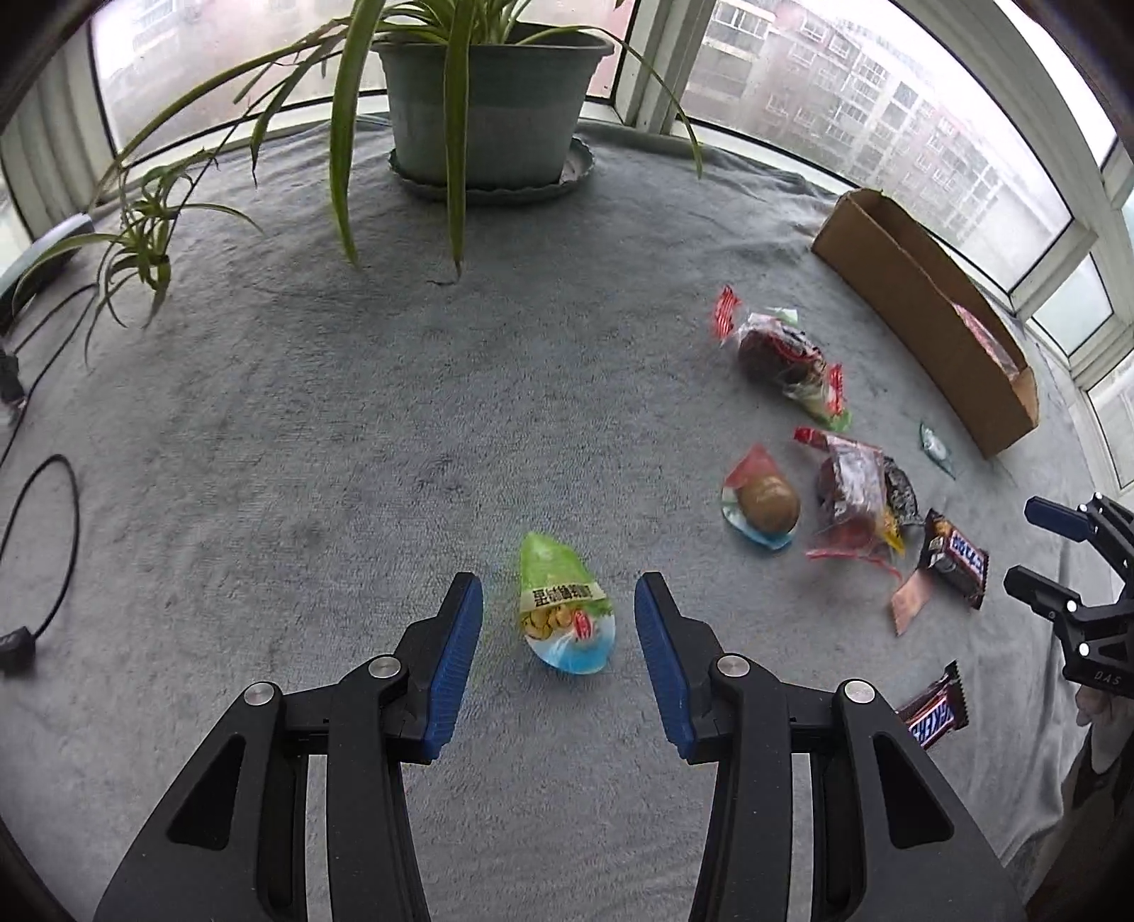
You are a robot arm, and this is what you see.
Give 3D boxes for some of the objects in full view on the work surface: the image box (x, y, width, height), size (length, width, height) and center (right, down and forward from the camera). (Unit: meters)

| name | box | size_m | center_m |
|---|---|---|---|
| clear plastic snack bag | [520, 532, 95, 142] | [0.048, 0.030, 0.023] | [-0.002, 0.046, 0.136] |

